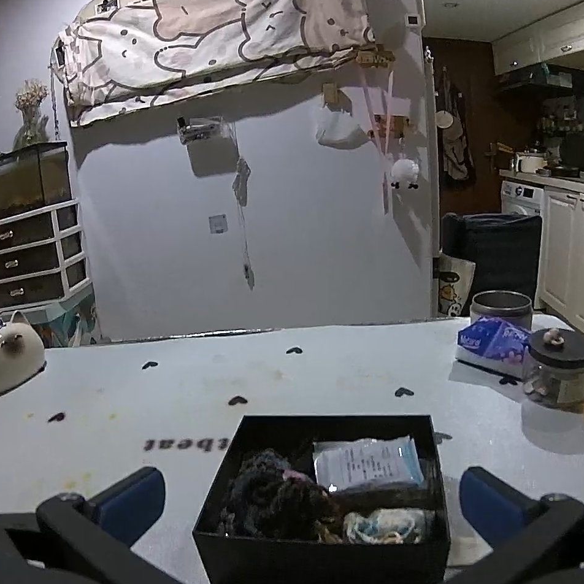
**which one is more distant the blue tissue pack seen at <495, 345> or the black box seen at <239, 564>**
That would be the blue tissue pack.

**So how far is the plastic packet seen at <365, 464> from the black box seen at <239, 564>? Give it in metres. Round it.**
I'd say 0.15 m.

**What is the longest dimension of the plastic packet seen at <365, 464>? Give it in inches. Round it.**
It comes to about 4 in.

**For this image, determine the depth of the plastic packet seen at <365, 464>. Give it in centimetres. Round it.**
Around 41 cm.

